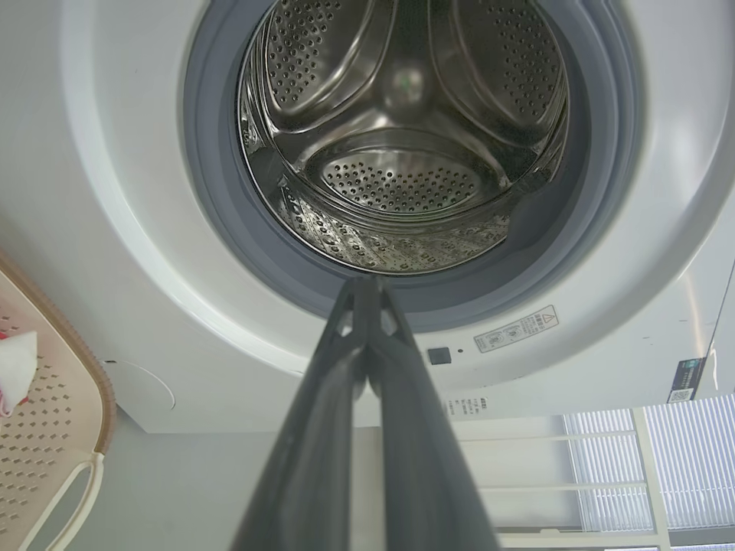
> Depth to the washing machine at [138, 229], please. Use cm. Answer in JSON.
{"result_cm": 35.7}
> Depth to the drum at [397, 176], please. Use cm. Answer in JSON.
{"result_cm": 72.3}
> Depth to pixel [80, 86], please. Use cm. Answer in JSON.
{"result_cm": 27.8}
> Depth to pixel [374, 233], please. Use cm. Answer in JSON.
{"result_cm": 74.9}
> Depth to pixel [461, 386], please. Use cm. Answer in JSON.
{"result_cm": 41.5}
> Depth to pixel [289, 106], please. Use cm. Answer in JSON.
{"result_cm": 66.4}
